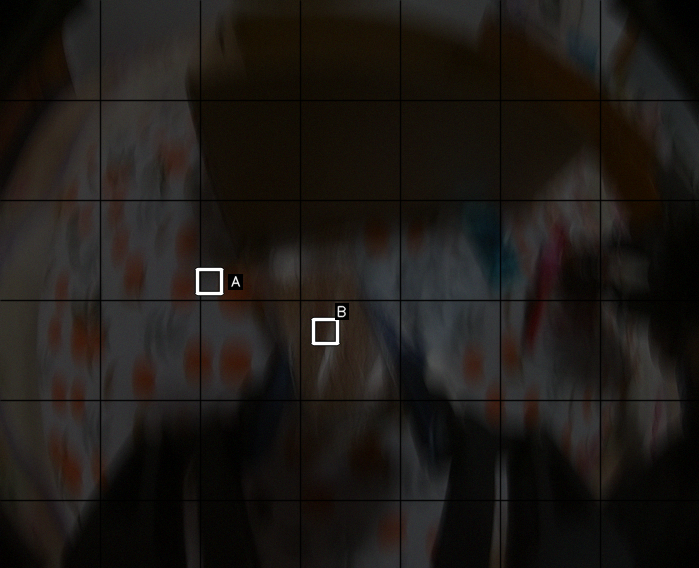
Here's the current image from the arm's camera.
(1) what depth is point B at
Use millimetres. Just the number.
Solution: 117
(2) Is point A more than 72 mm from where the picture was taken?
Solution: yes
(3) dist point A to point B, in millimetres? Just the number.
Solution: 95
